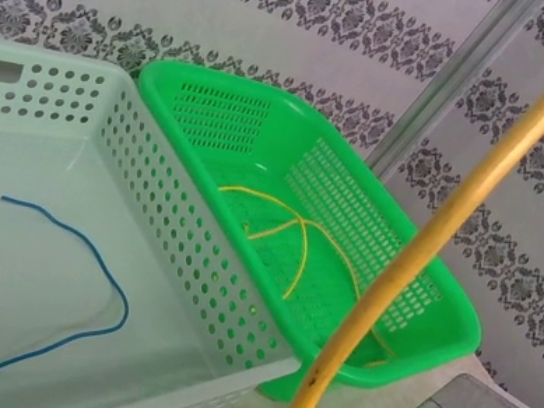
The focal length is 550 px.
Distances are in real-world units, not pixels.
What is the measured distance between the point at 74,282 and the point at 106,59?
268 mm

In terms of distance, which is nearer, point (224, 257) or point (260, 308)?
point (260, 308)

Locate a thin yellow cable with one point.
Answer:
(467, 183)

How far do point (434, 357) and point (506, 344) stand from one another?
352 mm

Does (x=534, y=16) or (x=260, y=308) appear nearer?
(x=260, y=308)

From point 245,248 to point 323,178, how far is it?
278 millimetres

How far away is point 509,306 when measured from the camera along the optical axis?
2.403ft

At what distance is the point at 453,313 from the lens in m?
0.535

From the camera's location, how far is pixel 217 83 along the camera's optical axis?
0.604 m

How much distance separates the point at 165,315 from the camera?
442 mm

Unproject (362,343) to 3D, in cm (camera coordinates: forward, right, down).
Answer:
(55.5, 9.3, 14.3)

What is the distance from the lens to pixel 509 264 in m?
0.741

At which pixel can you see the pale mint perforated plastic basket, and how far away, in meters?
(188, 211), 0.455 meters

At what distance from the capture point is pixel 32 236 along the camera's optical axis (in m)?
0.427

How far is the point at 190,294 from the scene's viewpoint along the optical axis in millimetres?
450

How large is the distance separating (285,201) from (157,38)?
0.762 feet

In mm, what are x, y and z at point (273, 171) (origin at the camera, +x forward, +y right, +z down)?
(699, 2, -40)

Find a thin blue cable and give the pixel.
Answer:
[111,280]

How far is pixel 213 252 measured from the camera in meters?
0.432

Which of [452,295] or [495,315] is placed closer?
[452,295]

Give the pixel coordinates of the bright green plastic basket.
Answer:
[397, 316]
